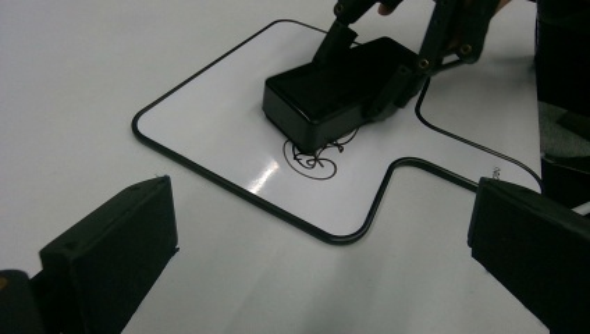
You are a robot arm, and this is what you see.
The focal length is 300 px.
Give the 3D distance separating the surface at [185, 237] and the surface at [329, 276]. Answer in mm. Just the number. 73
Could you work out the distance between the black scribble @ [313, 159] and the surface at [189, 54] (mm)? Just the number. 150
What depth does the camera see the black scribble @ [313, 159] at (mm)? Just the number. 189
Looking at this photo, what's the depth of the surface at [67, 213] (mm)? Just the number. 152
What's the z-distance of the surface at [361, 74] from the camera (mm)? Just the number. 204
